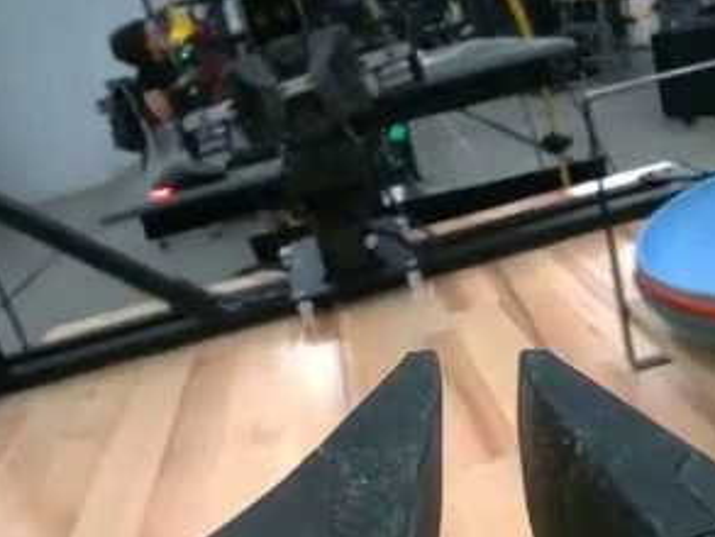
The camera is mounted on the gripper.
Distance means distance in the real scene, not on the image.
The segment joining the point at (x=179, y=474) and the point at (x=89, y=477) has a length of 7 cm.
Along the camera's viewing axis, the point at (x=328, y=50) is 57 cm out.
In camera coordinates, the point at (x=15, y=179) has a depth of 517 cm.
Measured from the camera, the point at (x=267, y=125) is 57 cm away.
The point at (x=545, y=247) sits 76 cm from the camera.
